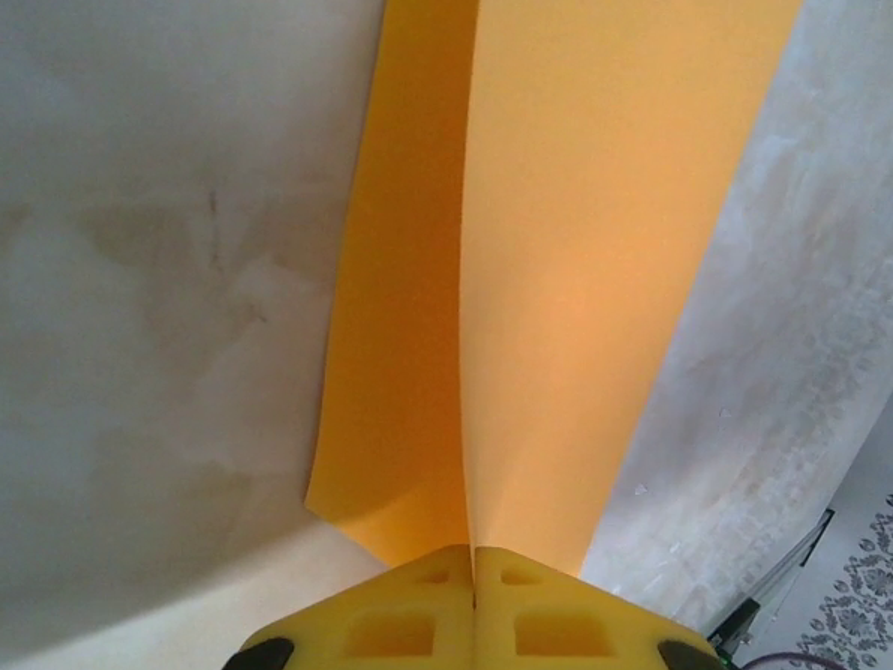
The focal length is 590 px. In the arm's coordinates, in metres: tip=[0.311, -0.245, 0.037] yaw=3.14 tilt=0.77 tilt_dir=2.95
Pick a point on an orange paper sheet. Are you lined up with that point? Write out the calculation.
Orange paper sheet: at (525, 248)
Going straight down, the gripper lands at: (421, 529)
Offset right in the image ≈ 0.029 m
Offset up in the image ≈ 0.042 m
Image right, in the arm's axes = (cos(yaw), sin(yaw)) = (cos(3.14), sin(3.14)) = (-1.000, 0.002)
Image up, in the arm's axes = (-sin(yaw), cos(yaw)) = (-0.002, -1.000)
Move = offset right · image right + offset up · image up = 0.029 · (-1.000, 0.002) + 0.042 · (-0.002, -1.000) = (-0.029, -0.042) m
New position = tip + move = (0.311, -0.245) + (-0.029, -0.042) = (0.282, -0.287) m
Length of the move = √((-0.029)² + (-0.042)²) = 0.051 m
Lined up (within 0.02 m)? 0.051 ≥ 0.02, so no
